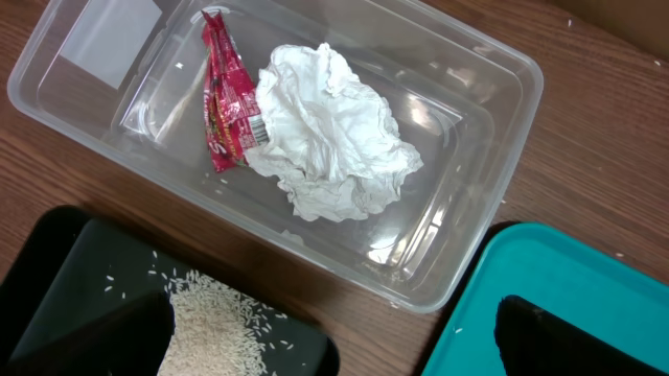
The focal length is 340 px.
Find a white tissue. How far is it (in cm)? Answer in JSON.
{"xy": [340, 160], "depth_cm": 28.7}
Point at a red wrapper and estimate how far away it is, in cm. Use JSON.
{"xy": [233, 119], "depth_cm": 29.7}
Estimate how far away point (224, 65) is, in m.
0.30
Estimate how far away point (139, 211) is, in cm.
31.8
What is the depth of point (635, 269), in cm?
30.5
